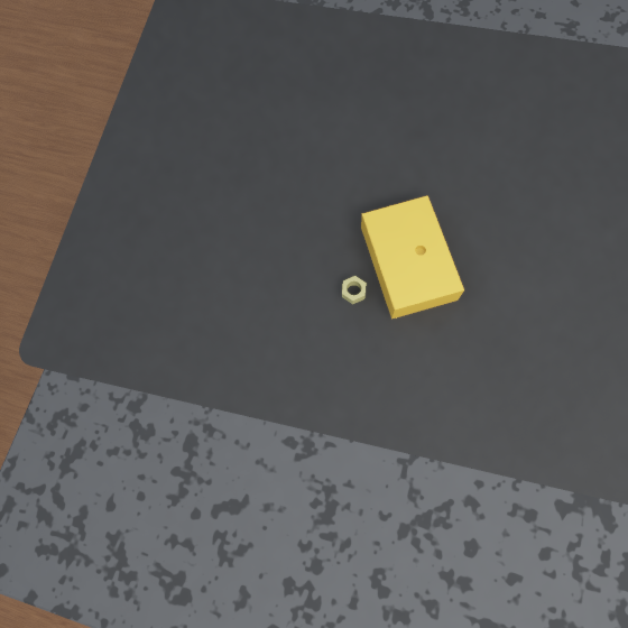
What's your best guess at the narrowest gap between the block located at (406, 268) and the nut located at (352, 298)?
1.0 cm

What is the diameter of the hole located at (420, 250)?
0.7 cm

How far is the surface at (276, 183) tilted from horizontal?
0 degrees

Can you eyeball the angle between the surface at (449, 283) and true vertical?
90 degrees

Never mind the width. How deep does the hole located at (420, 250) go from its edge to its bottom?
0.5 cm

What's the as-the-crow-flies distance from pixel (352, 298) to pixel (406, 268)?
4.2 cm

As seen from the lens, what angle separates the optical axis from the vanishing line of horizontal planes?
73 degrees

